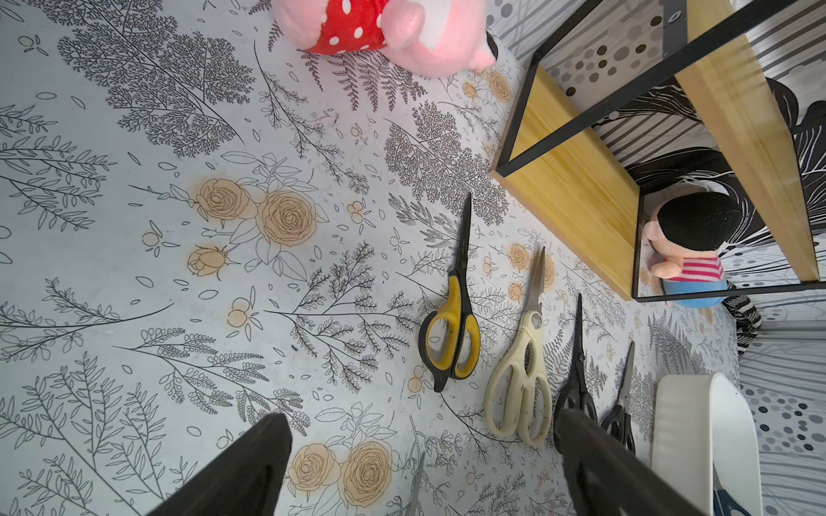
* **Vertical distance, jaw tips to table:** 5.1 inches
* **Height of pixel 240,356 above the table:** 0.0 inches
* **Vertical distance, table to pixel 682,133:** 3.4 inches
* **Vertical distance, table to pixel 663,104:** 3.4 inches
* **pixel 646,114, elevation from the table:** 2.7 inches
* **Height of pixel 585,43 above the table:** 2.2 inches
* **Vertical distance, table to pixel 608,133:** 0.7 inches
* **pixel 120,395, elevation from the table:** 0.0 inches
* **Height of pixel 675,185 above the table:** 2.0 inches
